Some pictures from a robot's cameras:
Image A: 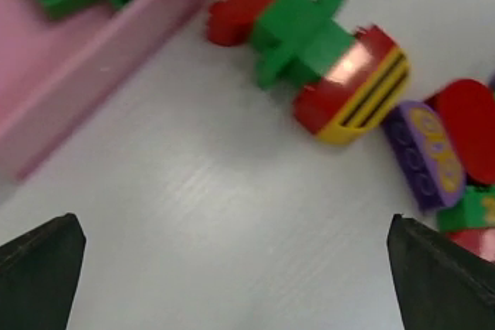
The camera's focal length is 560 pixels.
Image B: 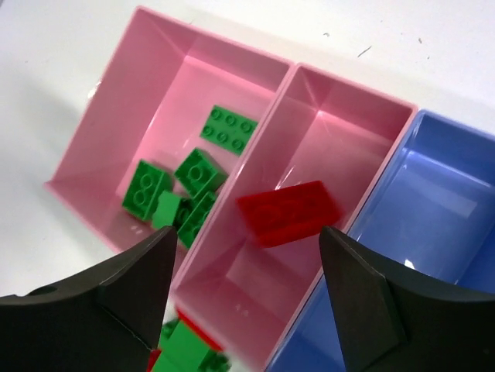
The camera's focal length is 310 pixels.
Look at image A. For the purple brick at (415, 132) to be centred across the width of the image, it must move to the left.
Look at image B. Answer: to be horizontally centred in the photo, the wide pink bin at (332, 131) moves left.
